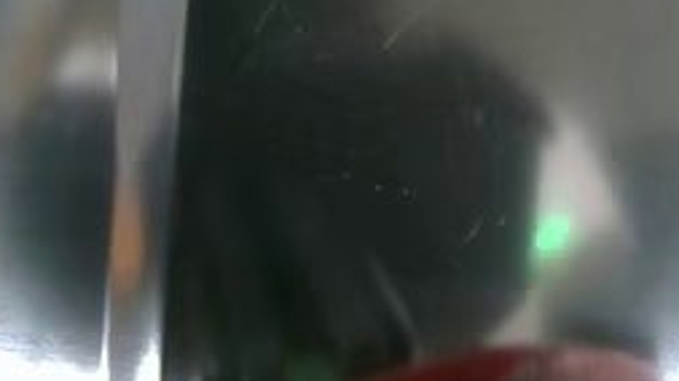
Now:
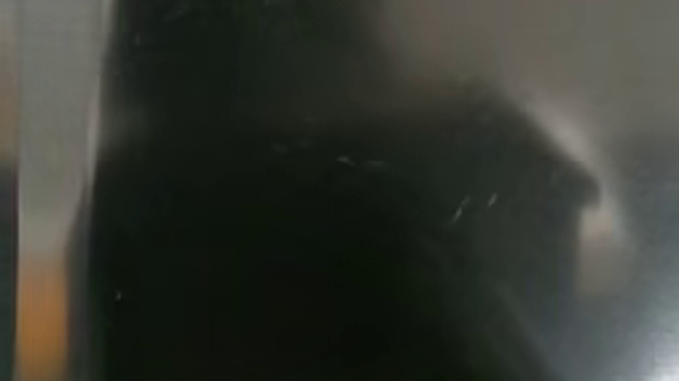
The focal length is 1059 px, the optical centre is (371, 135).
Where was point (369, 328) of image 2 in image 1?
[399, 324]
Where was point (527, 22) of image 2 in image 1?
[532, 73]
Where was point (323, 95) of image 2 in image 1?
[363, 133]
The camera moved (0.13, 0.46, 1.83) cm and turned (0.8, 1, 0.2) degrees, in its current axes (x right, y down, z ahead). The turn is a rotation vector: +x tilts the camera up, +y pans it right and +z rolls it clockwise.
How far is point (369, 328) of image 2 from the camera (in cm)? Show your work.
Match in image 1: (399, 324)
Lens distortion: small
With the camera's turn undone = (399, 324) rotated by (-0.8, -1, -0.2) degrees = (381, 339)
Disparity in x = 381 − 369 = 12 px
Pixels from centre = 381 − 371 = 10 px
Depth = (focal length × move right − pixels from centre × move ahead) / disparity = (1059 × 0.13 − 10 × 1.83) / 12 = (137.67 − 18.3) / 12 = 119.37 / 12 = 9.9 cm
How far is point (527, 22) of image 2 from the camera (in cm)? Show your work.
Match in image 1: (532, 73)
Lens distortion: small
With the camera's turn undone = (532, 73) rotated by (-0.8, -1, -0.2) degrees = (513, 87)
Disparity in y = 87 − 22 = 65 px
Pixels from centre = 87 − 135 = -48 px
Depth = (focal length × move down − pixels from centre × move ahead) / disparity = (1059 × 0.46 − (-48) × 1.83) / 65 = (487.14 − (-87.84)) / 65 = 574.98 / 65 = 8.8 cm
